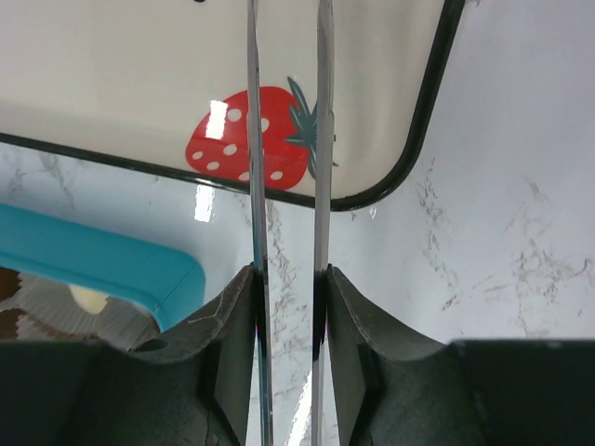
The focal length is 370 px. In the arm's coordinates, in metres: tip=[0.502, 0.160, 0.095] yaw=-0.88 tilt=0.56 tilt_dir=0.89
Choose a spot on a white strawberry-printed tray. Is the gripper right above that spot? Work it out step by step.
White strawberry-printed tray: pixel (133, 84)
Where the gripper would land: (308, 215)
Error right in the picture: about -0.101 m
Error up in the picture: about 0.078 m
Picture right, in the arm's axes = (cos(yaw), sin(yaw)) = (cos(-0.88), sin(-0.88)) = (0.637, -0.771)
Picture up, in the arm's axes = (-sin(yaw), cos(yaw)) = (0.771, 0.637)
Move = error right * picture right + error up * picture up = -0.101 * (0.637, -0.771) + 0.078 * (0.771, 0.637) = (-0.004, 0.128) m
Target = tip + move = (0.502, 0.160) + (-0.004, 0.128) = (0.498, 0.288) m
Length of the move = sqrt((-0.004)^2 + 0.128^2) = 0.128 m
Lined up (within 0.02 m)? 0.128 >= 0.02, so no
